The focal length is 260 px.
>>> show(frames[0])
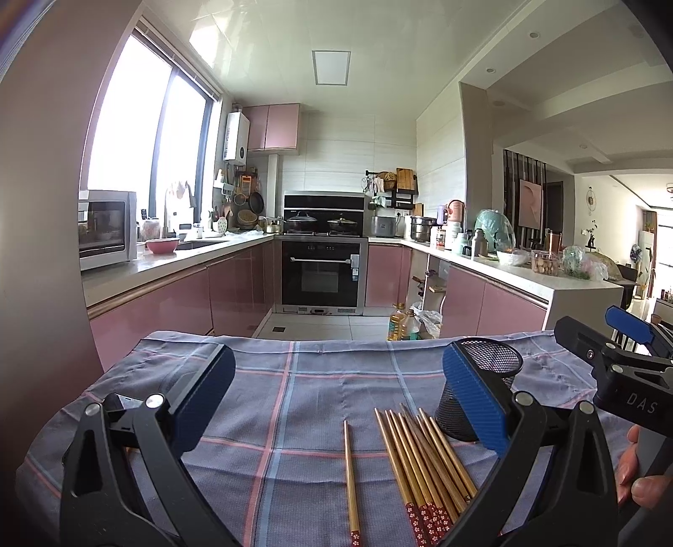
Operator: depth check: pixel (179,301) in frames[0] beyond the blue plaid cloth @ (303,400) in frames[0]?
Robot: Yes
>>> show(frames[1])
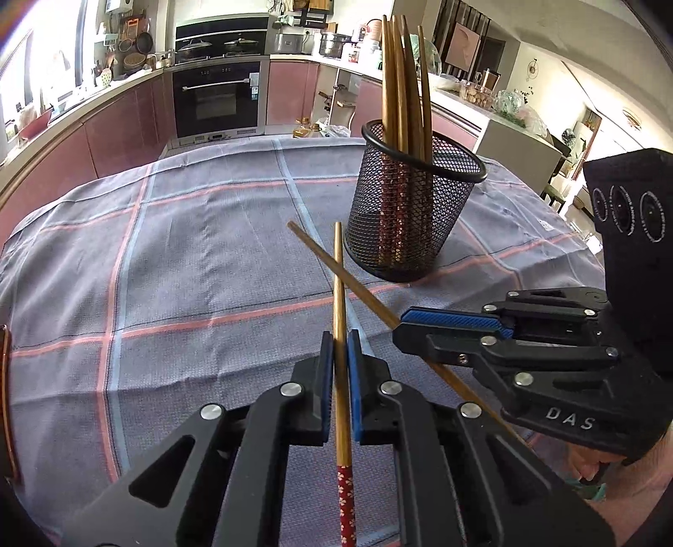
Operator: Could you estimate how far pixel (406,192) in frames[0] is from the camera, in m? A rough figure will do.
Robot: Somewhere near 2.9 metres.
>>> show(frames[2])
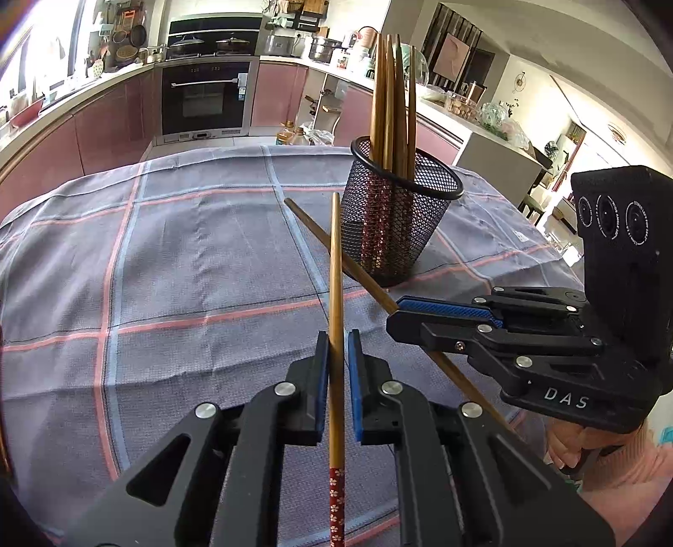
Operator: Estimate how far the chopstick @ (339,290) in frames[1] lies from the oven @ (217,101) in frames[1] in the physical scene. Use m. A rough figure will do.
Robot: Just about 2.4 metres.
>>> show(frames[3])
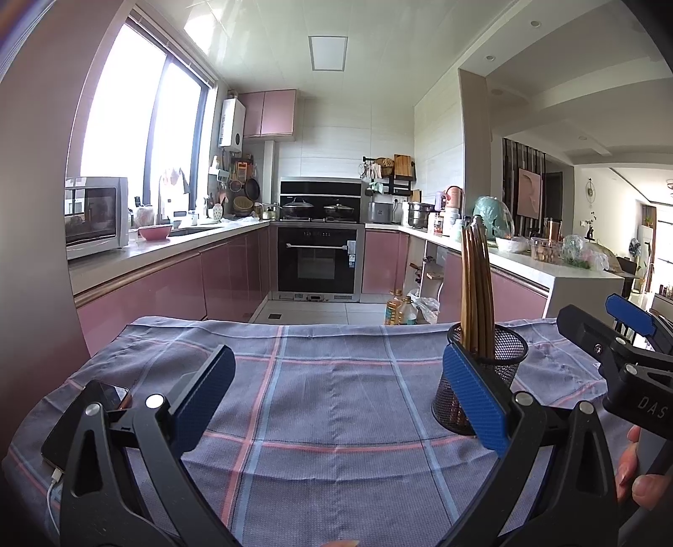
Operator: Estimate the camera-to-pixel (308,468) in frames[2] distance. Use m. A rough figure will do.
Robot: It's about 0.1 metres away.
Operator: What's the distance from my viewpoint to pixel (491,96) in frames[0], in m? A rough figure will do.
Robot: Roughly 1.8 metres from the viewpoint.
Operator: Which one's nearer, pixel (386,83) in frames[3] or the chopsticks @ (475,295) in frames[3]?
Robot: The chopsticks @ (475,295) in frames[3] is nearer the lens.
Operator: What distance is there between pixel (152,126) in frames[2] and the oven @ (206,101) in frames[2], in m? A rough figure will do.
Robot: Somewhere around 0.5 metres.
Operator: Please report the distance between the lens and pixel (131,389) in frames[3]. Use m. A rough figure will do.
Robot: That's 0.2 metres.
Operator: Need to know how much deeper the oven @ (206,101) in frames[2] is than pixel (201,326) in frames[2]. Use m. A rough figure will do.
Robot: About 1.5 metres further away.
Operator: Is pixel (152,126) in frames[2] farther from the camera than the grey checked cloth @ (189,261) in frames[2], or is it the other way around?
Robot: Pixel (152,126) in frames[2], by depth.
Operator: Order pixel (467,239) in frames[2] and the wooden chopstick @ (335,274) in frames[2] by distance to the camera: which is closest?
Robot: That's the wooden chopstick @ (335,274) in frames[2].
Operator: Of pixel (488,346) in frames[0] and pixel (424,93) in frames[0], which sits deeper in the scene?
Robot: Pixel (424,93) in frames[0] lies farther out.
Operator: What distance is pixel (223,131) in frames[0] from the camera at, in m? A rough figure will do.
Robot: Close to 2.2 metres.
